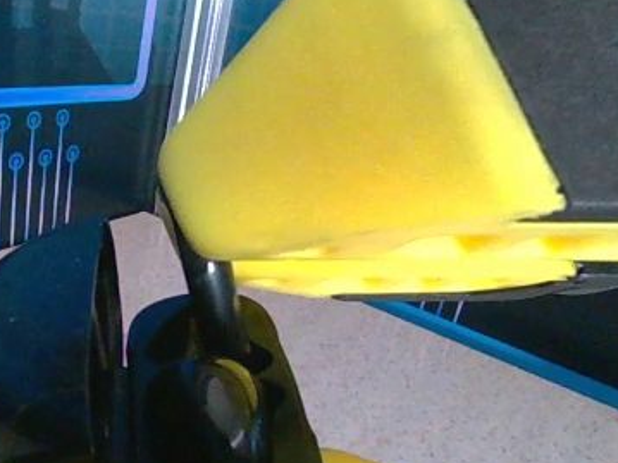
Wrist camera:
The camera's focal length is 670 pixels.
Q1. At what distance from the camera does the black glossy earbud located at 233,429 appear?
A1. Its depth is about 2.5 inches.

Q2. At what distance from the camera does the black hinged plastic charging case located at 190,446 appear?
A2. Its depth is about 2.5 inches.

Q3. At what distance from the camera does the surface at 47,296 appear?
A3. Its depth is about 2.6 inches.

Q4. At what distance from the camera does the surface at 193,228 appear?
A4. Its depth is about 2.9 inches.

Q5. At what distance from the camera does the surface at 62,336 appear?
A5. Its depth is about 2.4 inches.

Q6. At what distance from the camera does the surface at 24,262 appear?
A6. Its depth is about 2.8 inches.

